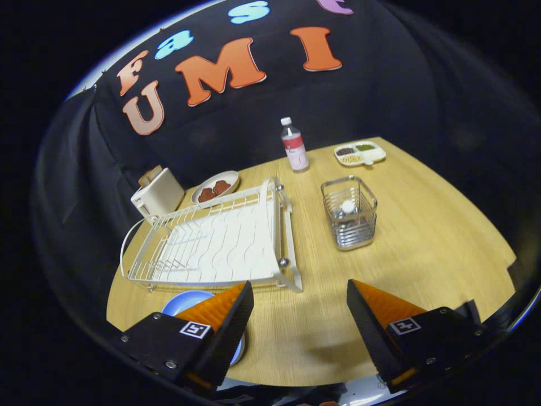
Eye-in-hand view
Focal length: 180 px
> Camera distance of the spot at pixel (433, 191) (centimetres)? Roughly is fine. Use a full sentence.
The range from the camera to the spot at pixel (433, 191) is 29 centimetres.
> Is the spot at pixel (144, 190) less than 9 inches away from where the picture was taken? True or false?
False.
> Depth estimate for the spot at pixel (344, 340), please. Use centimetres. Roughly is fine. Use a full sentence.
From where the picture was taken, the spot at pixel (344, 340) is about 15 centimetres away.
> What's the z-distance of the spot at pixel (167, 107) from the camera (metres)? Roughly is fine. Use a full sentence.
From where the picture was taken, the spot at pixel (167, 107) is about 0.63 metres away.
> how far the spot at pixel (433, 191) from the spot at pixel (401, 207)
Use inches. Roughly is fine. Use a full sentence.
The distance separating the spot at pixel (433, 191) and the spot at pixel (401, 207) is roughly 4 inches.
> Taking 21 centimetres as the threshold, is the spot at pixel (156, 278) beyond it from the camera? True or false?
True.
